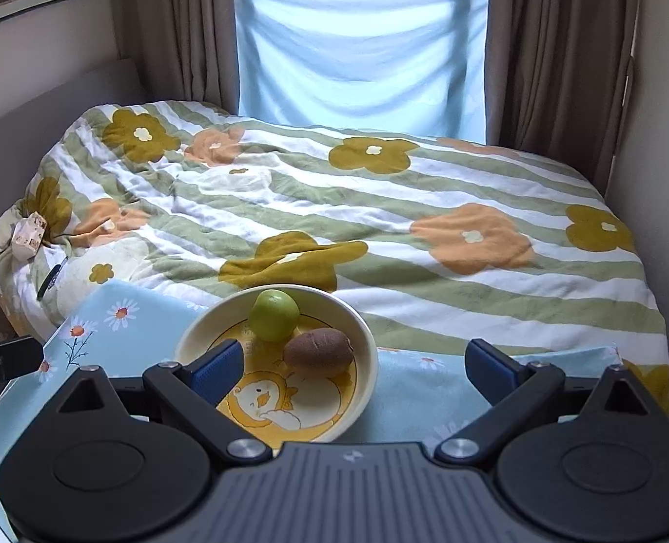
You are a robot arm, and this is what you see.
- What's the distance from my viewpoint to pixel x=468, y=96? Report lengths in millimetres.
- about 1311 mm
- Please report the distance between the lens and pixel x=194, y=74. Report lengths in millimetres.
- about 1379 mm
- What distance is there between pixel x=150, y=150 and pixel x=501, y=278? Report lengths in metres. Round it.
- about 1.17 m
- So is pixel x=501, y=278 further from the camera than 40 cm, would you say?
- yes
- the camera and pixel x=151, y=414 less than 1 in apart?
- no
